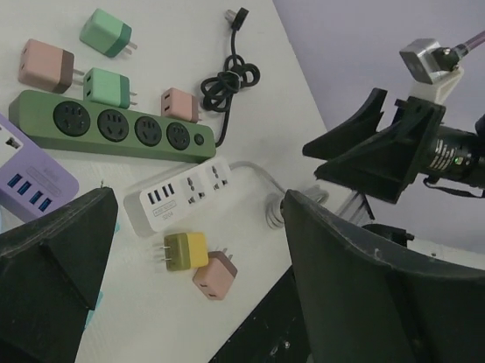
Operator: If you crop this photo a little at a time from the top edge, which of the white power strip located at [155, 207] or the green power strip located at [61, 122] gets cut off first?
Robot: the green power strip
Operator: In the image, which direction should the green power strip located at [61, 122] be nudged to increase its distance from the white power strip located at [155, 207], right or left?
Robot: left
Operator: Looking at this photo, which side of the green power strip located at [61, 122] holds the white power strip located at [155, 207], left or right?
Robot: right
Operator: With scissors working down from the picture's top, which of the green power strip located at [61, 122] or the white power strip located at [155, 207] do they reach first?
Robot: the green power strip
